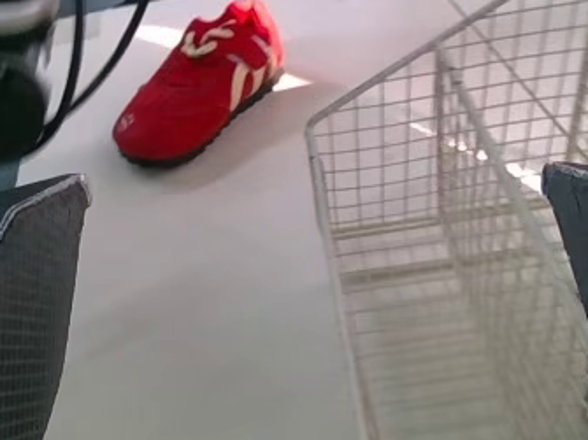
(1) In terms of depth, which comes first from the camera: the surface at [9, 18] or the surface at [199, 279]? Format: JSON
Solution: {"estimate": "surface at [9, 18]"}
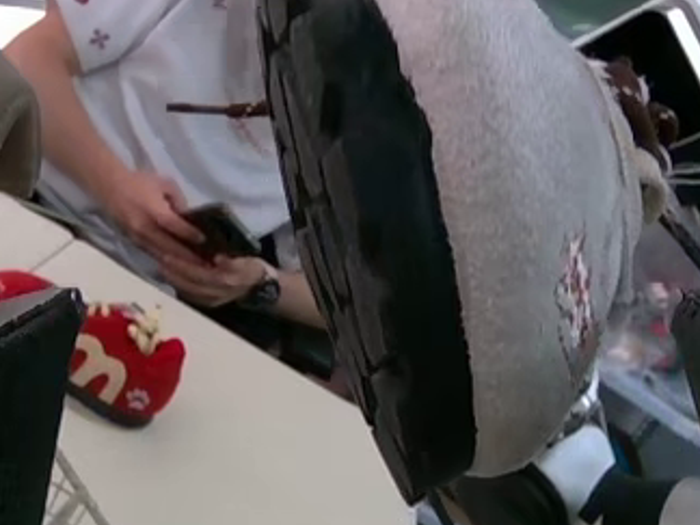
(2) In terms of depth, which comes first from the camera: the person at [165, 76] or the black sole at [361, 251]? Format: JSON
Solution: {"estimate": "black sole"}
